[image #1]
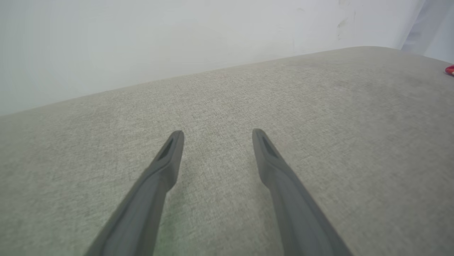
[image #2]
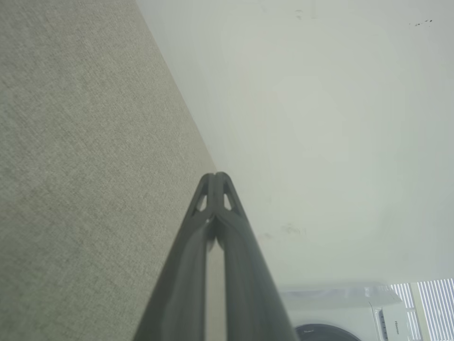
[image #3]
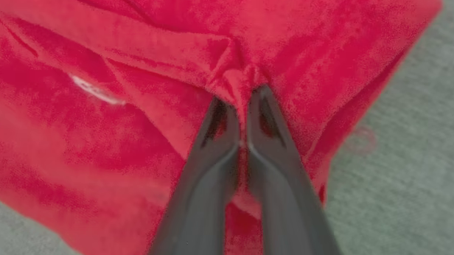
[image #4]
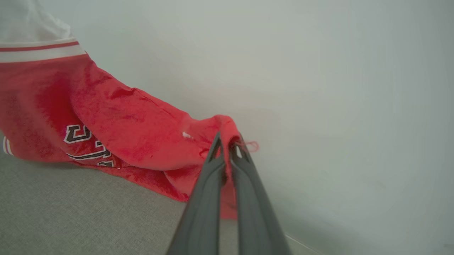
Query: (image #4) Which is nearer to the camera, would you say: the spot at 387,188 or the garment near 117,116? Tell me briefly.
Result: Closer: the garment near 117,116
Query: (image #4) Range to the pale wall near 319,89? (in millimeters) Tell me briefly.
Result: That's 254 mm.
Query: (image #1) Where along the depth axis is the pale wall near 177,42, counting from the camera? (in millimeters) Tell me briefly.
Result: It's about 442 mm away.
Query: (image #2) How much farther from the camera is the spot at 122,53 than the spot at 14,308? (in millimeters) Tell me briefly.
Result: Around 115 mm, I think.
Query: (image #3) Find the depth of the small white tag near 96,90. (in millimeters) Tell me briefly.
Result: Roughly 123 mm from the viewpoint.
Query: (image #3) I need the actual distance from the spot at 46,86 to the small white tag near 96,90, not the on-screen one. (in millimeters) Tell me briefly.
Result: Somewhere around 19 mm.
